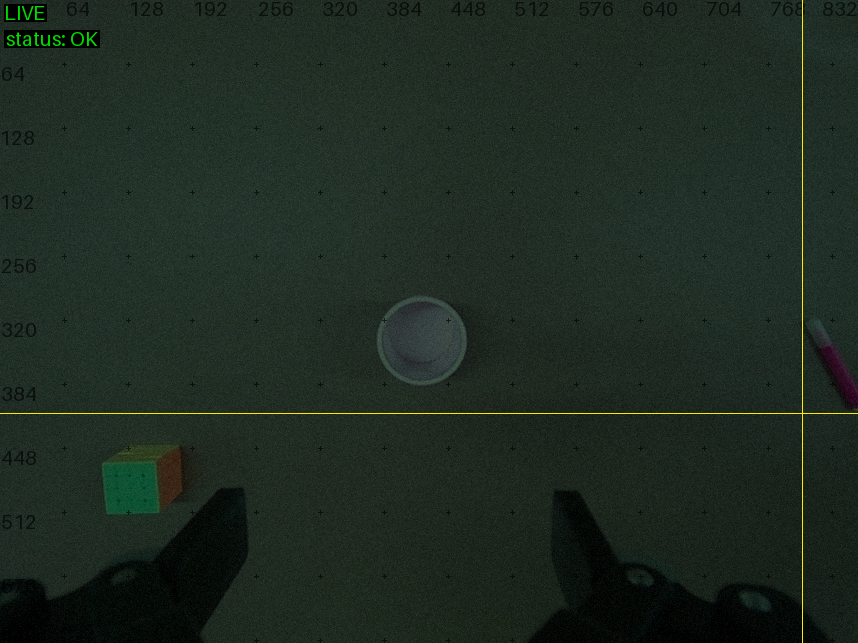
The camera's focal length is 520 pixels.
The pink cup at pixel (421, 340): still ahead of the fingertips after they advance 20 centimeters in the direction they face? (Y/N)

Y

